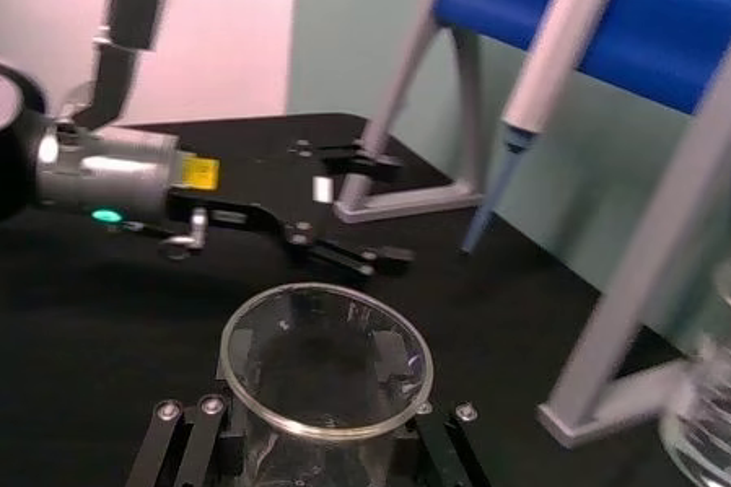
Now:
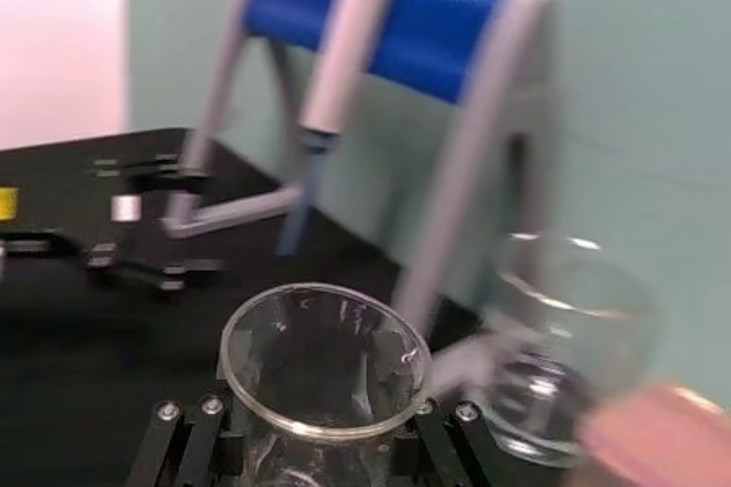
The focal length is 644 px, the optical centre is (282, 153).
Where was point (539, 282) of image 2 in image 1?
out of view
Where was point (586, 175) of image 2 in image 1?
out of view
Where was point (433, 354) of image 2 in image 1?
[621, 375]
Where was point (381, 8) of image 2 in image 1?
[601, 4]
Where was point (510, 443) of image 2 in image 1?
[712, 486]
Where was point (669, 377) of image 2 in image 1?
out of view
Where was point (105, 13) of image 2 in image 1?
out of view
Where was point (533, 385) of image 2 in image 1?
out of view
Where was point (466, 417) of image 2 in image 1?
on the gripper
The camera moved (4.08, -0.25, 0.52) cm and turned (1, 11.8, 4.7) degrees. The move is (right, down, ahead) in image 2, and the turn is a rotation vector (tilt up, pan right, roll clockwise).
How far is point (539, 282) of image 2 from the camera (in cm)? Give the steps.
Match in image 1: out of view, so can't triangulate
Depth by eye ≈ 42.9 cm
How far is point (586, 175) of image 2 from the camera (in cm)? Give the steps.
Match in image 1: out of view, so can't triangulate
Depth by eye ≈ 43.9 cm
